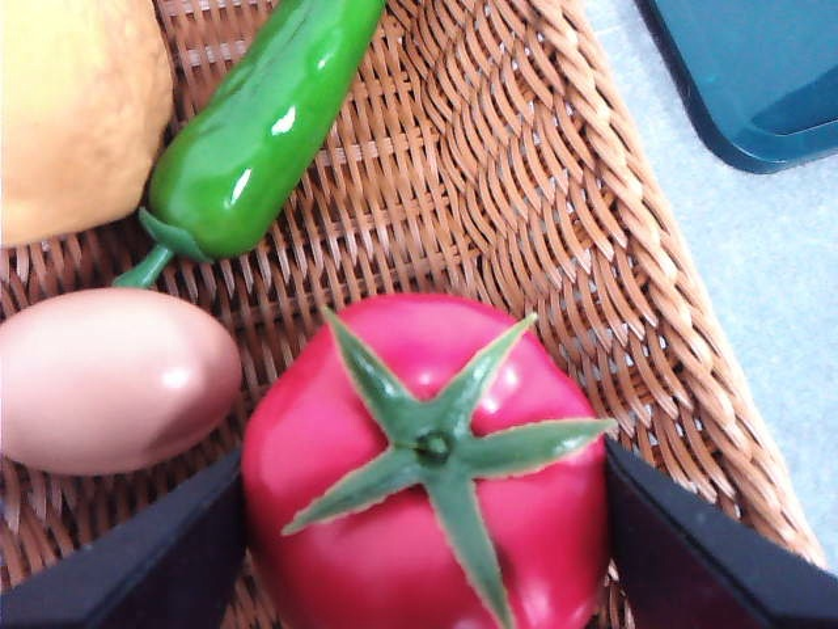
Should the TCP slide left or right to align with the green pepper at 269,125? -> To reach the green pepper at 269,125, the hand has to go left.
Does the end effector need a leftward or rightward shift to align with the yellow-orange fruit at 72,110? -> Relative to the gripper, the yellow-orange fruit at 72,110 is on the left.
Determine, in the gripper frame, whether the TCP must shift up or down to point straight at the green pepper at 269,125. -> In gripper coordinates, the vertical direction toward the green pepper at 269,125 is up.
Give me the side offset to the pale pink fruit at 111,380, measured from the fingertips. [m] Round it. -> Taken left-right from the claw, the pale pink fruit at 111,380 is located 0.07 metres left.
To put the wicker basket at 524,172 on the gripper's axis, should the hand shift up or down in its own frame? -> To aim directly at the wicker basket at 524,172, the end effector must shift, in its own frame, up.
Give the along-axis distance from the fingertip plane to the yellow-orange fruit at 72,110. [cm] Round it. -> The gripper's remaining advance to be level with the yellow-orange fruit at 72,110 is 4 centimetres.
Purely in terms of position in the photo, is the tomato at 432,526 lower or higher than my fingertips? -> In the photo, the tomato at 432,526 appears lower than the fingertips.
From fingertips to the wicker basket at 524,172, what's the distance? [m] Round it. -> The wicker basket at 524,172 is located 0.08 metres from the end effector's fingertips.
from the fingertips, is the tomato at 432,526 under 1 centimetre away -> no
